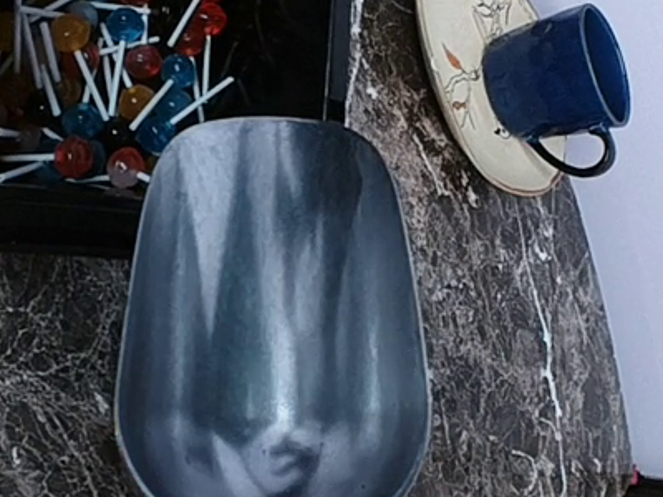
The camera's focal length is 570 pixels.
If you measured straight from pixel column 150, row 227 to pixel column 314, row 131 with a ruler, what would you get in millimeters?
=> 46
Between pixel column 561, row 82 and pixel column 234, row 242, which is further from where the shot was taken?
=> pixel column 561, row 82
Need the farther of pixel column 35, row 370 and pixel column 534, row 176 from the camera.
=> pixel column 534, row 176
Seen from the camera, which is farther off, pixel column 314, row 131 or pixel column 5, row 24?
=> pixel column 5, row 24
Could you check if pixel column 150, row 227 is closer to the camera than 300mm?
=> Yes
